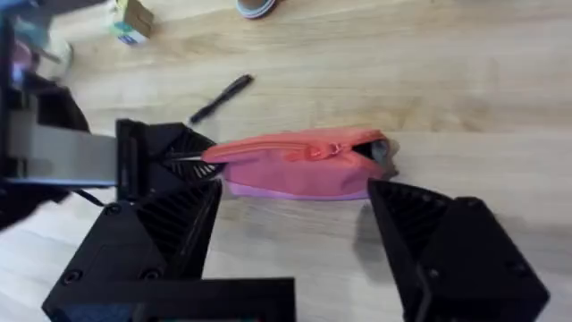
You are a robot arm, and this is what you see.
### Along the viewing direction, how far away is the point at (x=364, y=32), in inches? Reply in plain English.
The estimated depth of the point at (x=364, y=32) from the camera is 17.7 inches.

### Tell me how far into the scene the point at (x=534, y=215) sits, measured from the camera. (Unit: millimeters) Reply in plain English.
Measured from the camera, the point at (x=534, y=215) is 315 millimeters away.

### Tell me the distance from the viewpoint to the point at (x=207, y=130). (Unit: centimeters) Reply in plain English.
The point at (x=207, y=130) sits 53.9 centimeters from the camera.

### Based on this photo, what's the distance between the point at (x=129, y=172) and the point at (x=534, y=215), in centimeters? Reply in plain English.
The actual distance between the point at (x=129, y=172) and the point at (x=534, y=215) is close to 43.4 centimeters.

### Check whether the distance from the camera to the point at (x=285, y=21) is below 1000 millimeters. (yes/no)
Yes.

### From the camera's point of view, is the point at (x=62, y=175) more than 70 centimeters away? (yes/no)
No.

